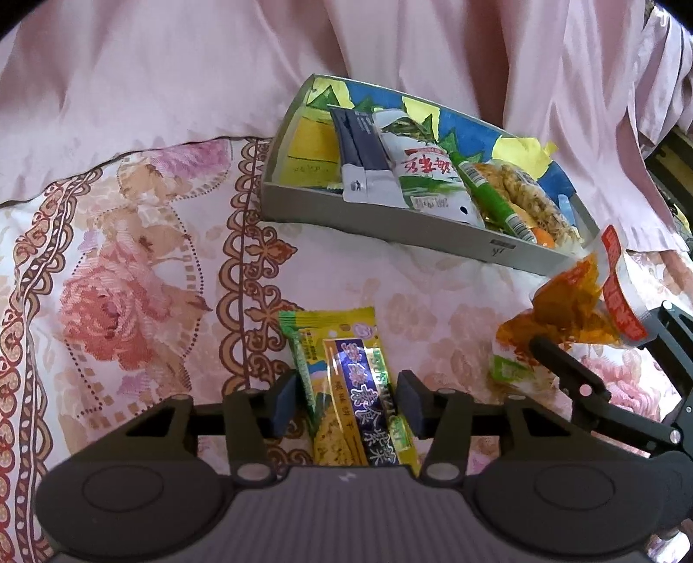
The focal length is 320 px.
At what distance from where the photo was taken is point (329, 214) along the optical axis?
213 millimetres

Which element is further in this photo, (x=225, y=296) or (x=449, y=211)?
(x=449, y=211)

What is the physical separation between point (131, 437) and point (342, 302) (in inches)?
5.68

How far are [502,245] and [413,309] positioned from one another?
9.7cm

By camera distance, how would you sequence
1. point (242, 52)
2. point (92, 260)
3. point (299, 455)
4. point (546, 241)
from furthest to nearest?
point (242, 52), point (546, 241), point (92, 260), point (299, 455)

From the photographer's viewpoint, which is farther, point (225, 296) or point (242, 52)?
point (242, 52)

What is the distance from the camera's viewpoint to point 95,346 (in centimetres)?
13.2

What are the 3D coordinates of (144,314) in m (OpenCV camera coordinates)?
(-0.112, 0.007, 0.152)

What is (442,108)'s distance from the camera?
35.9cm

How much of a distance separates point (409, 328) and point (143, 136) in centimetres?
29.0

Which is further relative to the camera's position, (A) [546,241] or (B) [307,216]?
(A) [546,241]

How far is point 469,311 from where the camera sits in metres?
0.211

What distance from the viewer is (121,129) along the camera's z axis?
22.5cm

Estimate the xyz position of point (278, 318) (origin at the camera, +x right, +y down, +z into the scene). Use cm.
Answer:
(-3.8, 1.0, 17.6)

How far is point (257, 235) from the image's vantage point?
208mm

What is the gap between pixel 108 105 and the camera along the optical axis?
0.759 feet

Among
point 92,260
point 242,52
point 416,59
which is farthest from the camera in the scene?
point 416,59

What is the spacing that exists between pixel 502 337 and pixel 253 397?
16.5cm

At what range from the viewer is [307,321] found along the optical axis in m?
0.159

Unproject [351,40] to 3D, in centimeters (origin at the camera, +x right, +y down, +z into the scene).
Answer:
(0.5, -30.7, 28.6)

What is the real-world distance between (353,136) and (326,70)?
0.600 ft

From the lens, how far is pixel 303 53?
0.321m

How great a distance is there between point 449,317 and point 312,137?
223 mm
